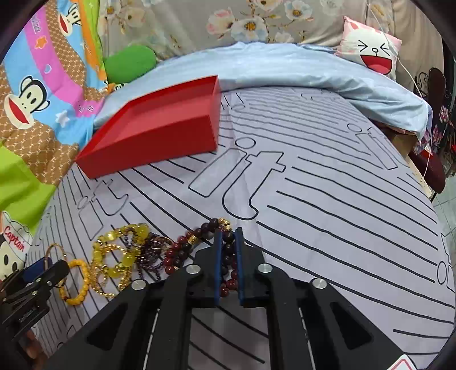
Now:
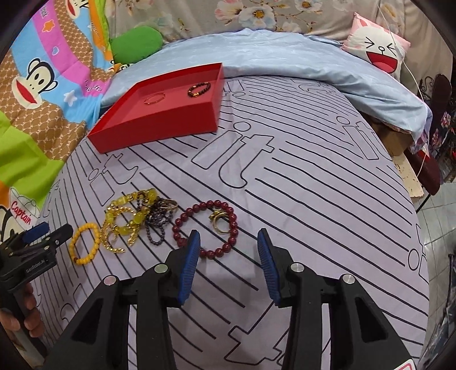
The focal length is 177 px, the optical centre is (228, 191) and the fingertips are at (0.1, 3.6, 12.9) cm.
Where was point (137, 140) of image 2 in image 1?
[128, 163]
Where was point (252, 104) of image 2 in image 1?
[254, 117]
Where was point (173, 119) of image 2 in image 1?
[166, 138]
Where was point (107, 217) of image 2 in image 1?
[95, 256]
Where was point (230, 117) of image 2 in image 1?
[231, 133]
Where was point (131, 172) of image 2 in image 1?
[120, 201]
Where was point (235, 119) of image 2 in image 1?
[236, 135]
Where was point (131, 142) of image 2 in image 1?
[122, 166]
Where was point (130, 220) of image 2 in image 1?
[120, 261]
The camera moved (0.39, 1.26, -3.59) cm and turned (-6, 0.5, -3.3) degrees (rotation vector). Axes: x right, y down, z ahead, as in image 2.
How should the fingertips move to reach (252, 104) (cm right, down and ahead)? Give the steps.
In image 1: (254, 117)
Lens distortion: small
Corrected for the turn = (254, 117) rotated by (6, -0.5, 3.3) degrees = (259, 96)
Parallax in y = 96 - 104 = -8 px, too small to triangulate
Estimated depth ≈ 28.5 cm
Right of the camera ≈ 4.1 cm
Down from the camera ≈ -15.5 cm
From the fingertips = (right, down, depth) - fingertips = (4.1, -15.5, 28.5) - (0.1, 3.6, 12.9) = (4.0, -19.1, 15.6) cm
Would the fingertips close on that exact spot? no
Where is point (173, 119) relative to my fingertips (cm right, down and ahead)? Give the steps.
In image 1: (166, 138)
Lens distortion: small
Corrected for the turn = (166, 138) rotated by (6, -0.5, 3.3) degrees = (166, 113)
Parallax in x = 166 - 173 = -7 px, too small to triangulate
Estimated depth ≈ 22.4 cm
Right of the camera ≈ -7.8 cm
Down from the camera ≈ -10.1 cm
From the fingertips = (right, down, depth) - fingertips = (-7.8, -10.1, 22.4) - (0.1, 3.6, 12.9) = (-7.9, -13.7, 9.5) cm
Would the fingertips close on that exact spot? no
